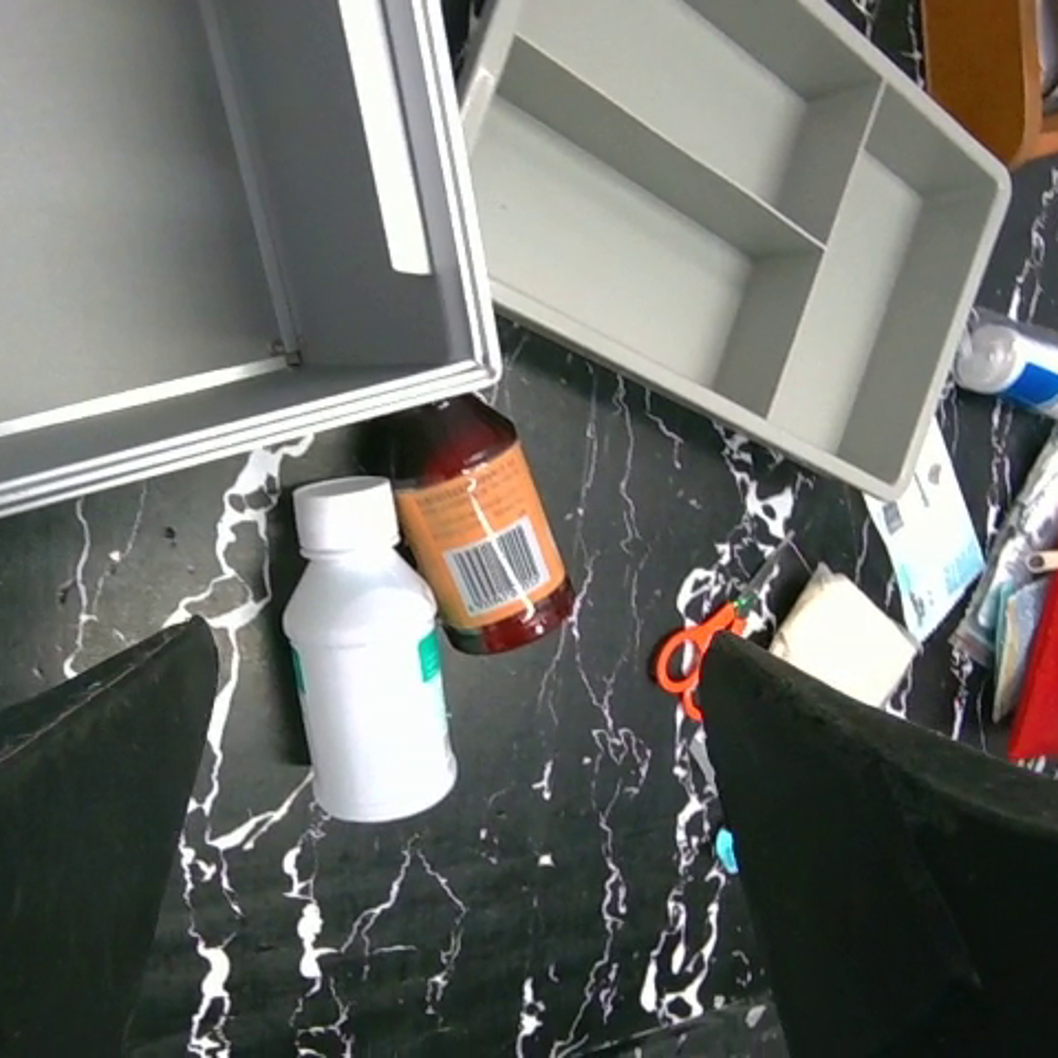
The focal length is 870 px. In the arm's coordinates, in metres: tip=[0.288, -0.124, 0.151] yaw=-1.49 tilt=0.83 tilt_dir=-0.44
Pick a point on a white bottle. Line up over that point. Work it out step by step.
White bottle: at (358, 618)
Spot straight below the gripper: (250, 530)
Error right in the picture: about 0.019 m
Error up in the picture: about -0.021 m
Picture right, in the arm's axes = (cos(yaw), sin(yaw)) = (cos(-1.49), sin(-1.49)) = (0.081, -0.997)
Picture up, in the arm's axes = (-sin(yaw), cos(yaw)) = (0.997, 0.081)
Move = error right * picture right + error up * picture up = 0.019 * (0.081, -0.997) + (-0.021) * (0.997, 0.081) = (-0.019, -0.021) m
New position = tip + move = (0.288, -0.124) + (-0.019, -0.021) = (0.269, -0.145) m
Length of the move = sqrt((-0.019)^2 + (-0.021)^2) = 0.028 m
Lined up to begin with (within 0.02 m)? 0.028 >= 0.02, so no
